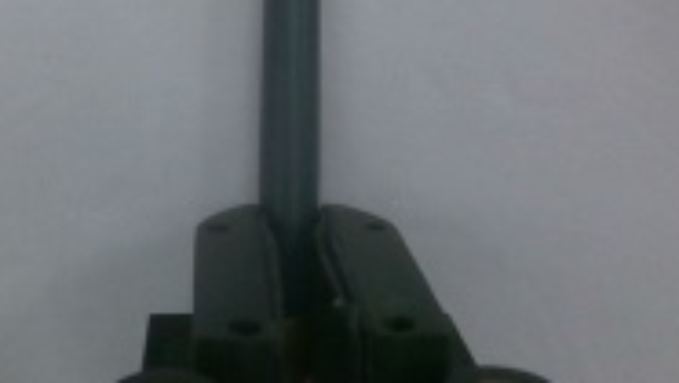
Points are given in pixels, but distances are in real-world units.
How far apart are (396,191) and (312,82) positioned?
0.019m

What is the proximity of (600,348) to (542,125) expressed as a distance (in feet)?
0.107

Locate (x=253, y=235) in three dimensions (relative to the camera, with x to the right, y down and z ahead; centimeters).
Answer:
(-1.0, 0.5, 8.7)

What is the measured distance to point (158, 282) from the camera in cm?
10.9

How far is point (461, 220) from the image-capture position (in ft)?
0.376

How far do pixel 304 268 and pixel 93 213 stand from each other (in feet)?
0.108

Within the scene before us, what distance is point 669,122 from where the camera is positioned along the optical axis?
11.8 centimetres

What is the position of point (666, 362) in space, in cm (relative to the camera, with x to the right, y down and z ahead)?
(4.6, 2.4, 11.9)

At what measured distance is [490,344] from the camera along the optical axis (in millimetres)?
116

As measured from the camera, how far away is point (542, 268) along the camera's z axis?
0.381ft

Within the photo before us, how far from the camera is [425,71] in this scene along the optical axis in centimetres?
11.3

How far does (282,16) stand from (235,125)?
0.052 feet

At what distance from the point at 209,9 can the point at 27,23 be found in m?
0.025

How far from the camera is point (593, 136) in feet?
0.383

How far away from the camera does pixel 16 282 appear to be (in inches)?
4.16

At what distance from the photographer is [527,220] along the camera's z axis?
0.380 feet

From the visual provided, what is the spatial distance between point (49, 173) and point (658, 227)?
8.6 cm

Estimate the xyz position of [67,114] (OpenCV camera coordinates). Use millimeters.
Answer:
(-38, -11, 106)
